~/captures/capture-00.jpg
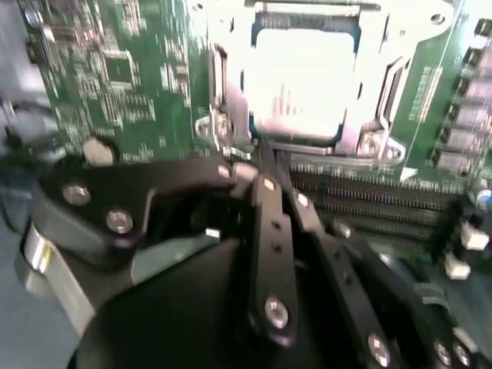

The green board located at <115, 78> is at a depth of 15.7 centimetres.
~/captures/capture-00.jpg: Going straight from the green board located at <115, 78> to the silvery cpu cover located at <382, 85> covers 12.8 centimetres.
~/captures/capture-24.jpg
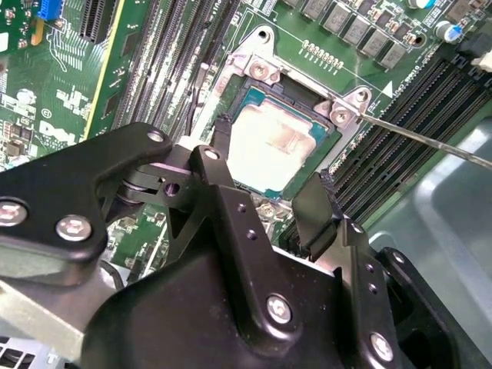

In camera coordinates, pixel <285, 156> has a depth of 16.1 centimetres.
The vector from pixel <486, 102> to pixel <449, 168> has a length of 3.8 centimetres.
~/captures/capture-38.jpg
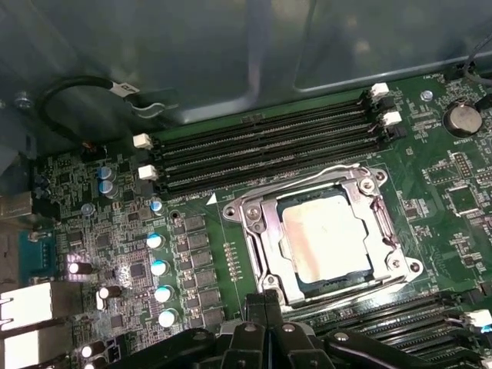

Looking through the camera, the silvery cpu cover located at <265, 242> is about 17.0 centimetres away.
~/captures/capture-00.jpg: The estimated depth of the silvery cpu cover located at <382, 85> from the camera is 12.3 centimetres.
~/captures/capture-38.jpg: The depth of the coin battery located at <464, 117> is 19.2 centimetres.
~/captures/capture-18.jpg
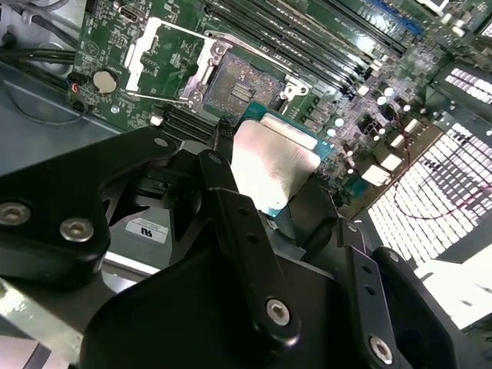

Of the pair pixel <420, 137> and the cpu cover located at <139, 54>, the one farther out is pixel <420, 137>.
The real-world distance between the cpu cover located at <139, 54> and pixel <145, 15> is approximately 5.0 centimetres.
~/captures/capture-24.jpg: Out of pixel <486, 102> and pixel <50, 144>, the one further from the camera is pixel <50, 144>.
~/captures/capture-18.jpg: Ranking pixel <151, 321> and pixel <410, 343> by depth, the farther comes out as pixel <410, 343>.
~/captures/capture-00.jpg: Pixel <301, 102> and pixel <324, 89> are 1.1 centimetres apart.
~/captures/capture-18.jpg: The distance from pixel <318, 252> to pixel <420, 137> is 22.2 centimetres.
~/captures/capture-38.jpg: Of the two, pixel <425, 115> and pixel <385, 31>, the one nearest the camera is pixel <385, 31>.
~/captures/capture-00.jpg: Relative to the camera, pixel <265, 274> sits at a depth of 7.0 centimetres.
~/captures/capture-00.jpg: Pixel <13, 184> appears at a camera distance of 22.2 centimetres.
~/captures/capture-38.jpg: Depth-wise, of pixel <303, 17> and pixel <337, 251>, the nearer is pixel <303, 17>.
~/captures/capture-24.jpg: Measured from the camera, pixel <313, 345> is 6.7 centimetres away.
